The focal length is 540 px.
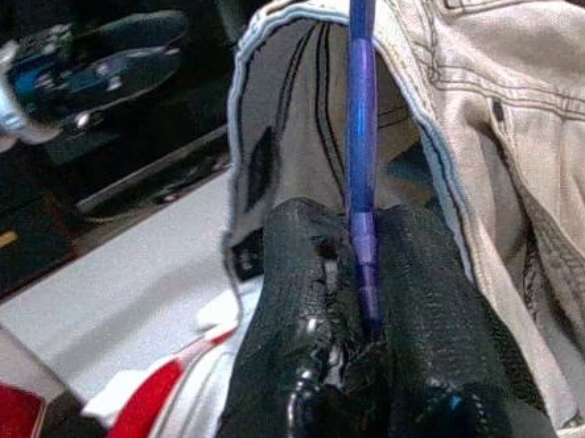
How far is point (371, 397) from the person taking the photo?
0.06 m

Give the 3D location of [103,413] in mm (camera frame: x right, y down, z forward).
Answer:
(-134, 138, 399)

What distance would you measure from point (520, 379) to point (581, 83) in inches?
9.26

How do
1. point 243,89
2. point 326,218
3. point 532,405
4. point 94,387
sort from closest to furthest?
1. point 532,405
2. point 326,218
3. point 243,89
4. point 94,387

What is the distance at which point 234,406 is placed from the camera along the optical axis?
6.2 centimetres

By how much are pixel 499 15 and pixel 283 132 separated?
0.12m

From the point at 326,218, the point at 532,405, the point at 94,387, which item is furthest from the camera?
the point at 94,387

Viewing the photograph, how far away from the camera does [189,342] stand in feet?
1.50

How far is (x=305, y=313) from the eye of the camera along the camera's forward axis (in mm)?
63

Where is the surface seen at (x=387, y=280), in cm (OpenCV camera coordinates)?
(1.3, 0.8, 7.4)

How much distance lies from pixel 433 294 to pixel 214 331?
1.251 ft

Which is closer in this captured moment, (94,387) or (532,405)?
(532,405)

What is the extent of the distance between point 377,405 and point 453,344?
0.01 metres

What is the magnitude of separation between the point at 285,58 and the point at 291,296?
167 millimetres

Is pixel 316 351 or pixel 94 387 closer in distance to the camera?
pixel 316 351

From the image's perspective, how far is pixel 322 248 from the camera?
7.5cm

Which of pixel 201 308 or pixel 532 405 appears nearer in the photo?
pixel 532 405

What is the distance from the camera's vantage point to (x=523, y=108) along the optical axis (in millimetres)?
236

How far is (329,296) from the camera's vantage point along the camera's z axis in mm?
67

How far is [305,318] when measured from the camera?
63mm

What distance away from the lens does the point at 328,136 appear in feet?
0.78

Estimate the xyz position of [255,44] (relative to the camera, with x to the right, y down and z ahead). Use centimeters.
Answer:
(-1.4, -6.6, 20.1)

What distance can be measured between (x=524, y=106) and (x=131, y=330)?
40.9cm
